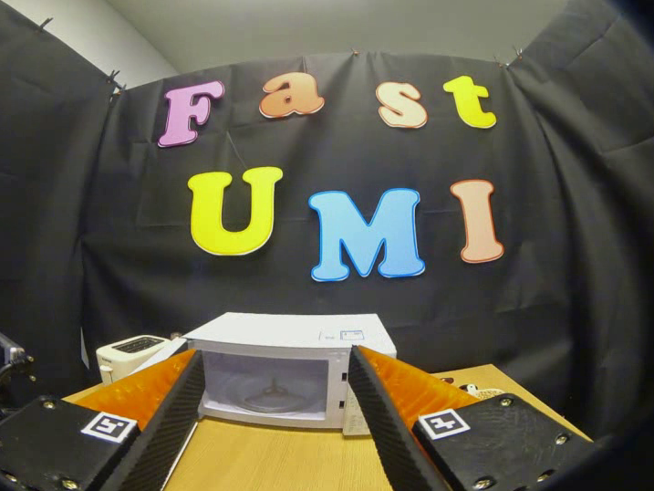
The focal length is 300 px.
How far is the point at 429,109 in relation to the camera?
3.060ft

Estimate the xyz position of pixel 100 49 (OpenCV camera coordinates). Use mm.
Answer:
(-1467, -1533, 1093)

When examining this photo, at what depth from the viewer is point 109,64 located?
120.3cm

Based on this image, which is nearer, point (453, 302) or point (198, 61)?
point (453, 302)

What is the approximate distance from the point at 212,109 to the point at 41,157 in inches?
29.34

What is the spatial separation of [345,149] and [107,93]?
1.194m

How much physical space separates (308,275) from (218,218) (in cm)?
35.6

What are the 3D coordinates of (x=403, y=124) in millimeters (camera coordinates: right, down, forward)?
(286, -471, 928)

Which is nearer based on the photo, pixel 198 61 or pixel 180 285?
pixel 180 285

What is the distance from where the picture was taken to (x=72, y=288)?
77.1cm

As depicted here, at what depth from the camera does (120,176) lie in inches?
34.76

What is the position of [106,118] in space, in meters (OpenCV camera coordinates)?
(-0.978, -0.660, 0.927)

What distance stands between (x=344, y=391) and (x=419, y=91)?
1.118m

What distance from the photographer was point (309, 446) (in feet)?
1.452

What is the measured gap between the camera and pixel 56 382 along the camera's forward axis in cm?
68.9

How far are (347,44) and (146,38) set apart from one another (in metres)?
1.721

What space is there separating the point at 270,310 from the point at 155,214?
54.9 cm

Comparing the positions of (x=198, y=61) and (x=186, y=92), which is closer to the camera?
(x=186, y=92)

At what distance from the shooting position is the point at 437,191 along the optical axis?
89.2cm

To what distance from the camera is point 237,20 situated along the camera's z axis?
156.0 centimetres

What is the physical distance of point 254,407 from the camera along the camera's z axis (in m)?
0.528
